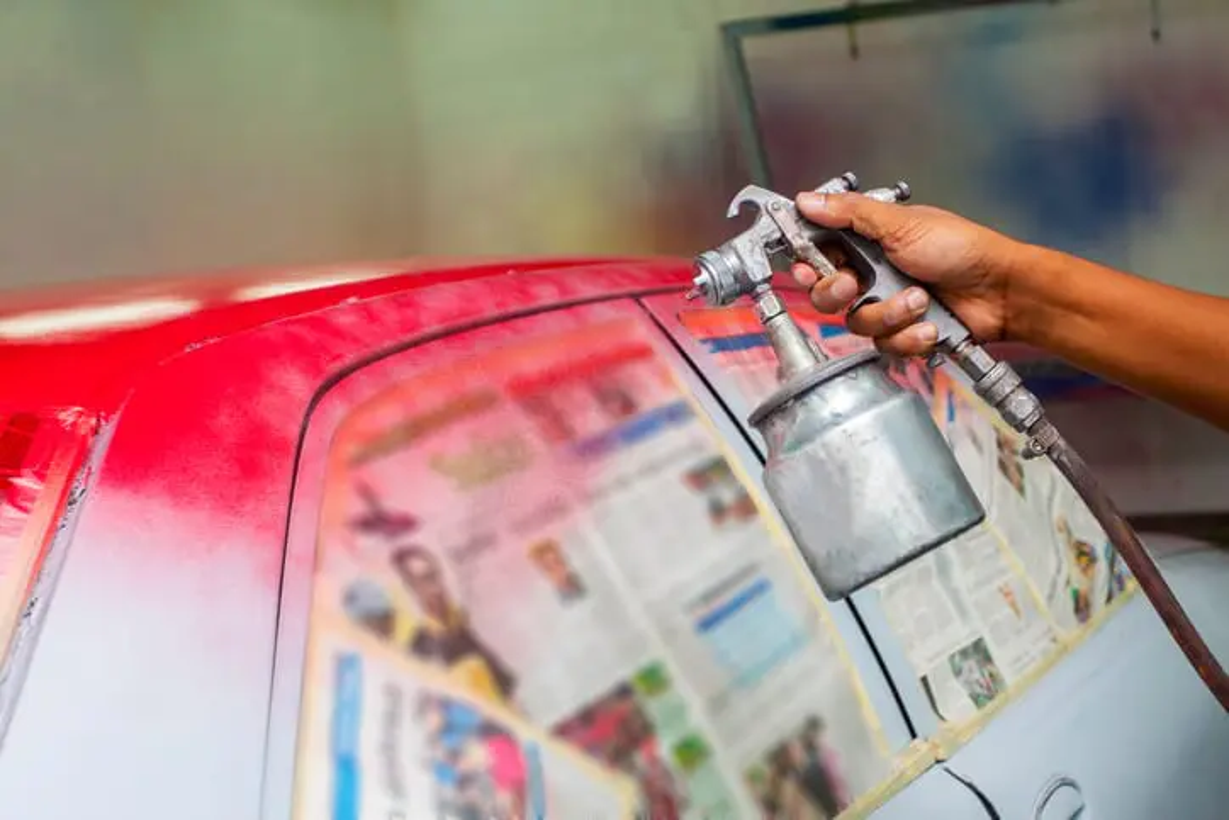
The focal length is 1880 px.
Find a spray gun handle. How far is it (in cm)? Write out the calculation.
Pixel: (892, 284)
Edge pixels: (830, 236), (963, 340)
Apparent size = sqrt((963 - 830)^2 + (340 - 236)^2) = 169 px
Actual size ≈ 9.8 cm
Depth = focal length * actual size / apparent size = 1880 * 9.8 / 169 = 109.0 cm
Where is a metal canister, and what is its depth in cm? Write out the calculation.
Pixel: (859, 472)
Edge pixels: (803, 370), (909, 561)
Apparent size = sqrt((909 - 803)^2 + (561 - 370)^2) = 218 px
Actual size ≈ 11.2 cm
Depth = focal length * actual size / apparent size = 1880 * 11.2 / 218 = 96.6 cm
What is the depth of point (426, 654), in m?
0.904
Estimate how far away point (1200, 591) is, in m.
1.565
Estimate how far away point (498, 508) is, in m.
0.989
